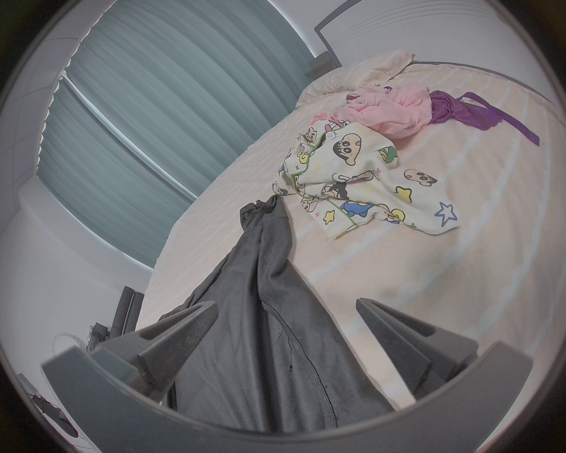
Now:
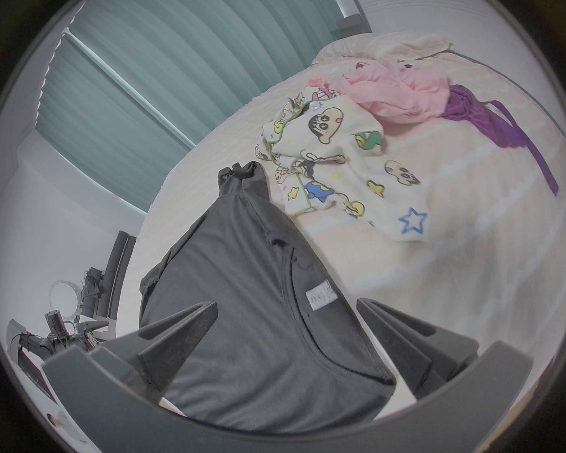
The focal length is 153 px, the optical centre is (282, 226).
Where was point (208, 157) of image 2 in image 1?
[217, 204]
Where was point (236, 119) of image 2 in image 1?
[237, 167]
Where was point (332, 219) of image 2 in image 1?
[376, 231]
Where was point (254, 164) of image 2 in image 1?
[276, 198]
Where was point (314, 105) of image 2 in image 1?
[329, 135]
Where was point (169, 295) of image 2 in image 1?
[196, 349]
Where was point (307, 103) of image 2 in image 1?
[323, 135]
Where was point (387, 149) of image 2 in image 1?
[400, 161]
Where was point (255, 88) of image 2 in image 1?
[247, 137]
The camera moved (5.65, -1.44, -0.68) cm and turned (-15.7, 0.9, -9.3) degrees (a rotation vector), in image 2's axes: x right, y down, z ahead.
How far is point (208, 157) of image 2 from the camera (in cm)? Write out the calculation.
Match in image 1: (217, 204)
Lens distortion: too large to triangulate
Estimated depth ≈ 61.0 cm
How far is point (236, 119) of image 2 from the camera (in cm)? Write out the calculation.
Match in image 1: (237, 167)
Lens distortion: too large to triangulate
Estimated depth ≈ 73.7 cm
